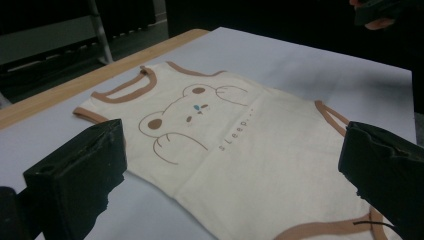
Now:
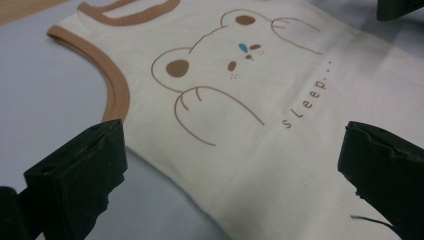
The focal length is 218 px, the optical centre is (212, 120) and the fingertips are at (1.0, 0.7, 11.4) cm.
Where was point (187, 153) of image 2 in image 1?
[161, 169]
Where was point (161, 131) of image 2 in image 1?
[145, 159]
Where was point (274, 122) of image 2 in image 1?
[214, 148]
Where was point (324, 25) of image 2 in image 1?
[250, 87]
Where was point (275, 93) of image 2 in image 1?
[215, 131]
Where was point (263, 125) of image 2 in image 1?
[207, 150]
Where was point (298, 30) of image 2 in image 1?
[233, 92]
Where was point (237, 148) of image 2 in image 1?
[191, 164]
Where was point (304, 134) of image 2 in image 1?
[232, 152]
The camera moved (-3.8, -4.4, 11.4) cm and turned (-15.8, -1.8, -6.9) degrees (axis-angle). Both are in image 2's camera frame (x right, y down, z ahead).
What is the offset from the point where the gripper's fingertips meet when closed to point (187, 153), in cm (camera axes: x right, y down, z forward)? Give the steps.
Match in image 1: (161, 169)
Lens distortion: small
Corrected for the turn = (161, 169) rotated by (15.8, 1.8, 6.9) degrees = (167, 102)
Disparity in y = 102 - 153 = -51 px
Pixels from centre = 102 - 120 = -18 px
Depth = (focal length * move down - pixels from centre * move ahead) / disparity = (218 * (-4.4) - (-18) * 11.4) / (-51) = (-959.2 - (-205.2)) / (-51) = -754 / (-51) = 14.8 cm
Right of the camera = (x - centre x) * depth / focal length = (187 - 212) * 14.8 / 218 = -1.7 cm
Down from the camera = (y - centre y) * depth / focal length = (153 - 120) * 14.8 / 218 = 2.2 cm
From the fingertips = (right, down, depth) - fingertips = (-1.7, 2.2, 14.8) - (1.0, 0.7, 11.4) = (-2.7, 1.5, 3.4) cm
Would the fingertips close on that exact spot? no
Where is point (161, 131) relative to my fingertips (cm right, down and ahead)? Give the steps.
Match in image 1: (145, 159)
Lens distortion: small
Corrected for the turn = (145, 159) rotated by (15.8, 1.8, 6.9) degrees = (152, 91)
Disparity in y = 91 - 131 = -40 px
Pixels from centre = 91 - 120 = -29 px
Depth = (focal length * move down - pixels from centre * move ahead) / disparity = (218 * (-4.4) - (-29) * 11.4) / (-40) = (-959.2 - (-330.6)) / (-40) = -628.6 / (-40) = 15.7 cm
Right of the camera = (x - centre x) * depth / focal length = (161 - 212) * 15.7 / 218 = -3.7 cm
Down from the camera = (y - centre y) * depth / focal length = (131 - 120) * 15.7 / 218 = 0.8 cm
From the fingertips = (right, down, depth) - fingertips = (-3.7, 0.8, 15.7) - (1.0, 0.7, 11.4) = (-4.7, 0.1, 4.3) cm
Would the fingertips close on that exact spot? no
